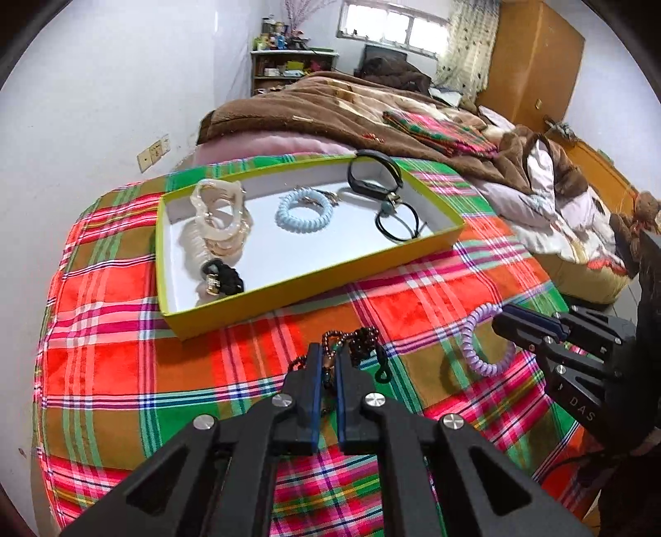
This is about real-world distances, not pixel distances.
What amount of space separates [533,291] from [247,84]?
7.772 ft

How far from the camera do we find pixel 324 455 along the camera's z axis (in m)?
0.12

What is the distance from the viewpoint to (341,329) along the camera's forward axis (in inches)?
7.02

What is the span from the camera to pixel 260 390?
0.14m

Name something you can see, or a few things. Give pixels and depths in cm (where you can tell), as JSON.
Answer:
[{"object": "beaded bracelet", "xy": [360, 339]}, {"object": "yellow tray", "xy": [331, 273], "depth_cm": 17.4}]

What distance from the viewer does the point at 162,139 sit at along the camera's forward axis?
0.89 m

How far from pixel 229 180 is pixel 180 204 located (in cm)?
5.7

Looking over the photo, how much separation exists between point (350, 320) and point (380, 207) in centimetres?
15.1

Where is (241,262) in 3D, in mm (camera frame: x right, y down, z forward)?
(-70, -18, 202)

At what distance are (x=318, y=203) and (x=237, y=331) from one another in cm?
15.9

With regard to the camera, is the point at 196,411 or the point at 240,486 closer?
the point at 240,486

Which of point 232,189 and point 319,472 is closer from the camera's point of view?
point 319,472

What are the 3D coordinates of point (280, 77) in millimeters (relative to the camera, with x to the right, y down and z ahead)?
(-398, -1778, 1627)

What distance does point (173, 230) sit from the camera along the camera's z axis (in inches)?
8.65

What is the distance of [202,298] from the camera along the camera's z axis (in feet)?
0.58

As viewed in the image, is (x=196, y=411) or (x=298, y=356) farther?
(x=298, y=356)

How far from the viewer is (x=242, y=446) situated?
0.173 feet

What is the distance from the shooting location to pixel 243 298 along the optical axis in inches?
5.91
